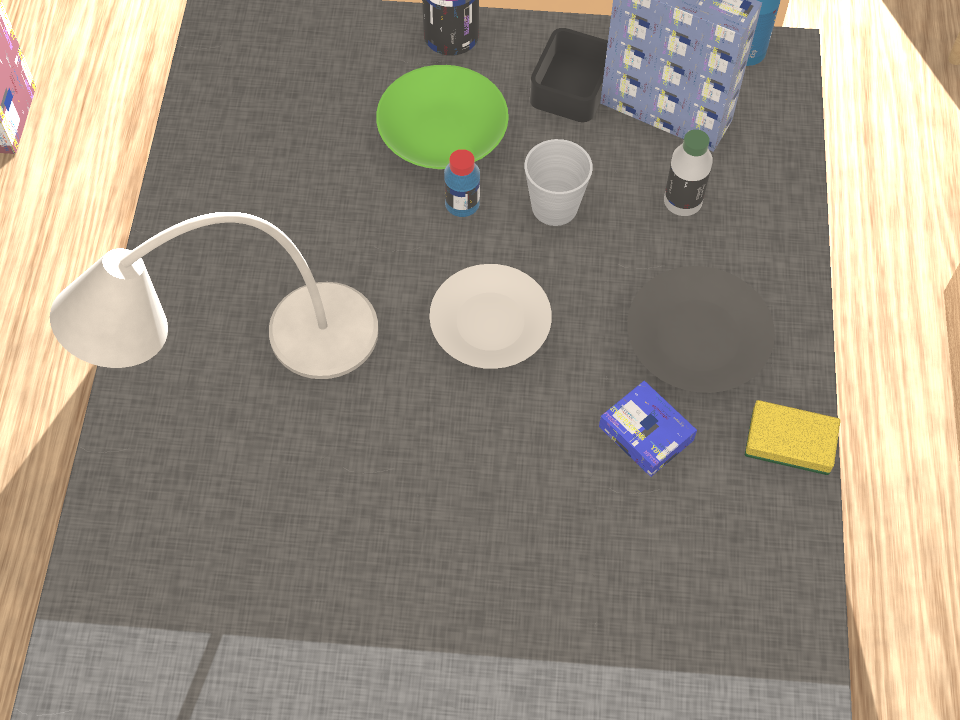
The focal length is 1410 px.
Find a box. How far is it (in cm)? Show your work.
Pixel: (647, 428)
Endpoints: (620, 400), (675, 455)
Span in pixels = √((675 − 620)² + (455 − 400)²) = 78 px
Physical span ≈ 8.9 cm
Depth = focal length × physical span / span in pixels = 1410 × 8.9 / 78 = 160.9 cm
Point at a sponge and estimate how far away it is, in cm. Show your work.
Pixel: (792, 437)
Endpoints: (749, 427), (836, 447)
Span in pixels = √((836 − 749)² + (447 − 427)²) = 89 px
Physical span ≈ 9.8 cm
Depth = focal length × physical span / span in pixels = 1410 × 9.8 / 89 = 155.3 cm
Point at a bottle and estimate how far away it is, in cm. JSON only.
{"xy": [462, 184], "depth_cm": 170.0}
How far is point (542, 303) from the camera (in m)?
1.677
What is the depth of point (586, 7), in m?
2.288
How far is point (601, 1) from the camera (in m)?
2.273
